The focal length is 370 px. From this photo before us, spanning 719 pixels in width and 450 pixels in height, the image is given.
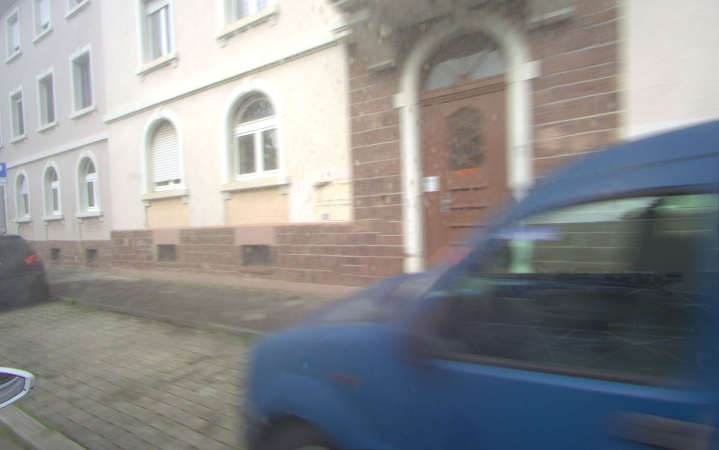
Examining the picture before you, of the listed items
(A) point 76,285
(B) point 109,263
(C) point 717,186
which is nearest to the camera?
(C) point 717,186

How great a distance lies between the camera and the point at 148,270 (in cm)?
926

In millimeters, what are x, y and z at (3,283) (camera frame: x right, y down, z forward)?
(-6683, 924, 6897)

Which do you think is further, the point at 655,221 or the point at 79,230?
the point at 79,230

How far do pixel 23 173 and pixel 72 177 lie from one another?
4336 mm

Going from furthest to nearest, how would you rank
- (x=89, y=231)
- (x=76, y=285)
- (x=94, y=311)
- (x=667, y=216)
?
(x=89, y=231)
(x=76, y=285)
(x=94, y=311)
(x=667, y=216)

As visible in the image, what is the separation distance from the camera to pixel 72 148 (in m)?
11.9

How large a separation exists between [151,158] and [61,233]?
660 cm

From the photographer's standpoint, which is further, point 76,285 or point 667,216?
point 76,285

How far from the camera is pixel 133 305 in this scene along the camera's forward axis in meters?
6.37

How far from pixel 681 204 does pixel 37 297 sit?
10294mm

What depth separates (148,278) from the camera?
921 centimetres

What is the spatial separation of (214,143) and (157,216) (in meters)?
2.74

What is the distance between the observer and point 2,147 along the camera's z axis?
50.5 ft

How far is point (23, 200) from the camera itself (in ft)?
48.5

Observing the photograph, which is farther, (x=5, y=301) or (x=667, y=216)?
(x=5, y=301)

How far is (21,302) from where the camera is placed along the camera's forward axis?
25.4 ft

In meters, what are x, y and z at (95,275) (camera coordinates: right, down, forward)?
(-7.50, 1.17, 10.43)

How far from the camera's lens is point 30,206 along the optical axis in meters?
14.8

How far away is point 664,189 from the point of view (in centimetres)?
101

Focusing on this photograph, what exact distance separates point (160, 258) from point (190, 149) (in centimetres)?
284

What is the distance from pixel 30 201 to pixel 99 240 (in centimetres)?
648

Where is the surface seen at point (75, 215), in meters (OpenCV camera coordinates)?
(-9.35, -0.53, 12.09)
